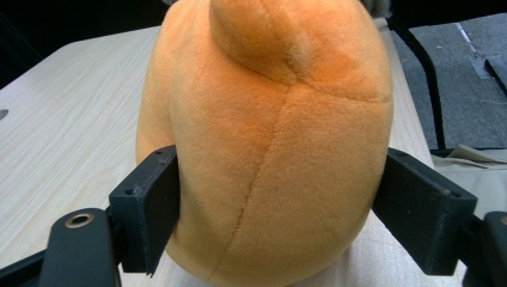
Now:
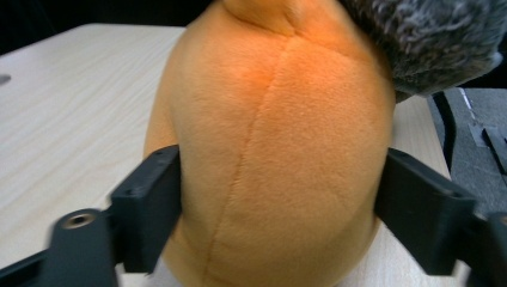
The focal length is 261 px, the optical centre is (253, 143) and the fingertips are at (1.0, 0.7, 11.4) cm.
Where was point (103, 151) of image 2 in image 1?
[101, 158]
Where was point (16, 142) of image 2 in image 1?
[25, 167]
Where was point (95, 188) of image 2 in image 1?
[99, 192]
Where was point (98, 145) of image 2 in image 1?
[96, 154]
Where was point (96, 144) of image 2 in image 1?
[94, 153]
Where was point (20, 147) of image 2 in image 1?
[30, 170]
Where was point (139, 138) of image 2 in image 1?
[131, 139]
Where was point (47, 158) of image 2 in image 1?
[54, 175]
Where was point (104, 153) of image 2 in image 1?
[102, 160]
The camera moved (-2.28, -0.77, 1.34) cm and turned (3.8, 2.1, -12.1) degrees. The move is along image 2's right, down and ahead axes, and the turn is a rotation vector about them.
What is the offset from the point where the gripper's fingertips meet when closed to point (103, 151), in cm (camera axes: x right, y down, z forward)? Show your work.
Same point in image 1: (101, 158)
Lens distortion: small
Without the rotation = (101, 158) rotated by (-3.8, -2.1, 12.1) degrees = (86, 142)
Disparity in x = 86 - 103 = -17 px
Pixels from centre = 86 - 253 = -167 px
Depth = (focal length * move right - pixels from centre * move ahead) / disparity = (261 * (-2.28) - (-167) * 1.34) / (-17) = (-595.08 - (-223.78)) / (-17) = -371.3 / (-17) = 21.8 cm
Right of the camera ~ -12.7 cm
Down from the camera ~ 0.6 cm
Offset = (right, down, depth) - fingertips = (-12.7, 0.6, 21.8) - (1.0, 0.7, 11.4) = (-13.7, -0.1, 10.4) cm
If I closed now, would that point be between the fingertips? no
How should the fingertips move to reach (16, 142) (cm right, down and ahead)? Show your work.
Same point in image 1: (25, 167)
Lens distortion: small
Without the rotation = (25, 167) rotated by (-3.8, -2.1, 12.1) degrees = (5, 134)
Disparity in x = 5 - 16 = -11 px
Pixels from centre = 5 - 253 = -248 px
Depth = (focal length * move right - pixels from centre * move ahead) / disparity = (261 * (-2.28) - (-248) * 1.34) / (-11) = (-595.08 - (-332.32)) / (-11) = -262.76 / (-11) = 23.9 cm
Right of the camera ~ -22.0 cm
Down from the camera ~ -0.1 cm
Offset = (right, down, depth) - fingertips = (-22.0, -0.1, 23.9) - (1.0, 0.7, 11.4) = (-23.0, -0.8, 12.5) cm
If I closed now, would that point be between the fingertips? no
